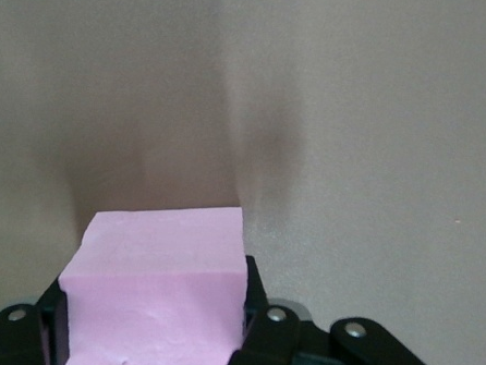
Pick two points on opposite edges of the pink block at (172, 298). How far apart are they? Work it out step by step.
Actual span ~ 5.4 cm
Opposite edges: (68, 300), (244, 298)
Apparent span = sqrt((244 - 68)**2 + (300 - 298)**2) = 176 px
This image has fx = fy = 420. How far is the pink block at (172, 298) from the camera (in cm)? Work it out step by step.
Distance = focal length * actual span / apparent span = 420 * 5.4 / 176 = 12.9 cm
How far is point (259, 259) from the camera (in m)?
0.181
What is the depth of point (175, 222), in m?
0.165
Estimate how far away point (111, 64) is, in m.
0.173
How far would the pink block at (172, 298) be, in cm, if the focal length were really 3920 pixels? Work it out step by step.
Distance = focal length * actual span / apparent span = 3920 * 5.4 / 176 = 120.3 cm
